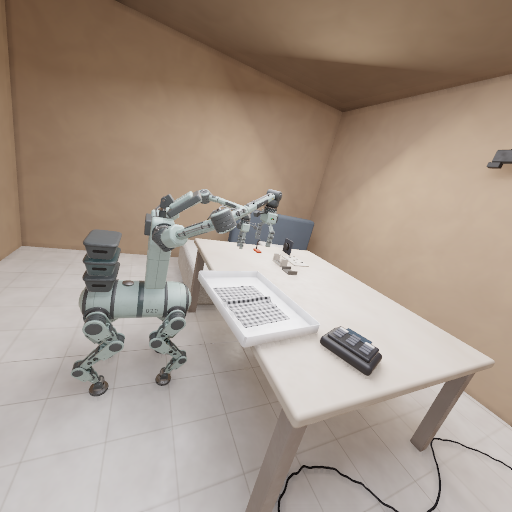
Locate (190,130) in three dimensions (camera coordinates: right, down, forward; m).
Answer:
(-0.829, -1.588, 2.936)

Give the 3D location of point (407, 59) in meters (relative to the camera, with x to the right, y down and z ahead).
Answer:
(1.368, -1.775, 2.095)

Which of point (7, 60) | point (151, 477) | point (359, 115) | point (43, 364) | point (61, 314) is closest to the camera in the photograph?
point (151, 477)

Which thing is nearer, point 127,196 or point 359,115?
point 127,196

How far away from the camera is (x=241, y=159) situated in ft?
10.874

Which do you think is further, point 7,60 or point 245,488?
point 7,60

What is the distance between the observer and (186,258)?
2617 millimetres

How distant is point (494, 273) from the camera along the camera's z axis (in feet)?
6.409

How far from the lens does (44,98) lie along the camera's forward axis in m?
2.334

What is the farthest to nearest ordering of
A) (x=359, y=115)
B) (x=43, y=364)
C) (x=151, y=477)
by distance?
(x=359, y=115) → (x=43, y=364) → (x=151, y=477)

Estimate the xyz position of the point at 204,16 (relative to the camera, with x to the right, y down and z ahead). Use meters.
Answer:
(-0.487, -2.263, 2.192)

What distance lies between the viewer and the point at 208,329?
2.053m

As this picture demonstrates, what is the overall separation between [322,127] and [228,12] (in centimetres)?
202.9

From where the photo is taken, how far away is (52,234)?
276.6 centimetres

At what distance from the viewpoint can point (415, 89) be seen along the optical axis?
2536 millimetres

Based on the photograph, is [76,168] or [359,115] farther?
[359,115]

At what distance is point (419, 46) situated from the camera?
75.03 inches

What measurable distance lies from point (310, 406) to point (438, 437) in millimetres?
1565

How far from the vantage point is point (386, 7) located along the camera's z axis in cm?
162.3

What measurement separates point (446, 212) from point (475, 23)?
141.3cm

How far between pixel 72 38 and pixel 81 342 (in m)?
2.857

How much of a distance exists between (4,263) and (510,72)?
488.9 centimetres

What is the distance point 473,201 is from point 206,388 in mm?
2741
